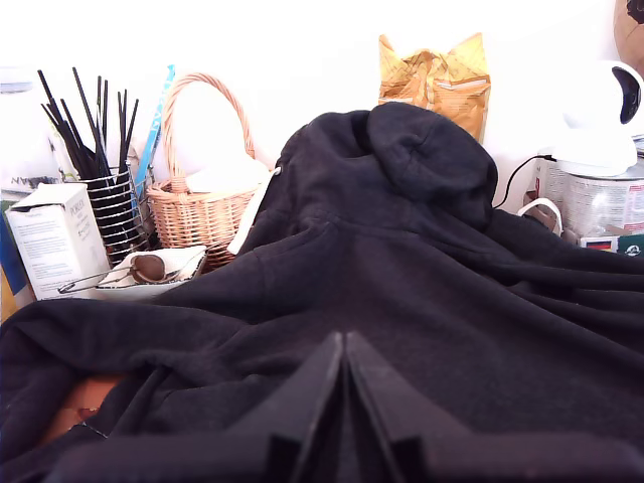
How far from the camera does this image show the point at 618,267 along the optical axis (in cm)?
51.4

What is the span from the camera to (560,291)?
1.650 ft

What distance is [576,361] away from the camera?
386 millimetres
